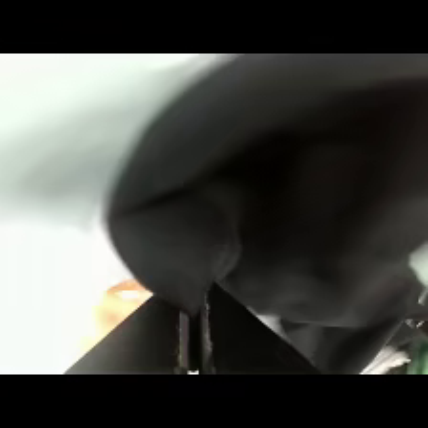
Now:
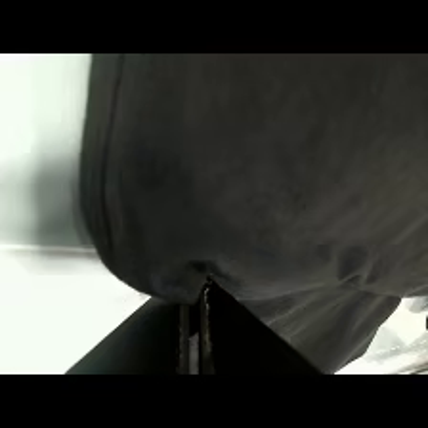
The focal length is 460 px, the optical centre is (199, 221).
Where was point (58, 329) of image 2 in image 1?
out of view
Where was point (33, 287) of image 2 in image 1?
out of view
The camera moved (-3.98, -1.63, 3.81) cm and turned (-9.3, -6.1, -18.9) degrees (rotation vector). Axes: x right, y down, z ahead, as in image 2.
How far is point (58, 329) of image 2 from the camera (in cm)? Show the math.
Match in image 1: out of view, so can't triangulate
Depth ≈ 17.2 cm
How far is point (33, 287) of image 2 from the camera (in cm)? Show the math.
Match in image 1: out of view, so can't triangulate
Depth ≈ 15.0 cm
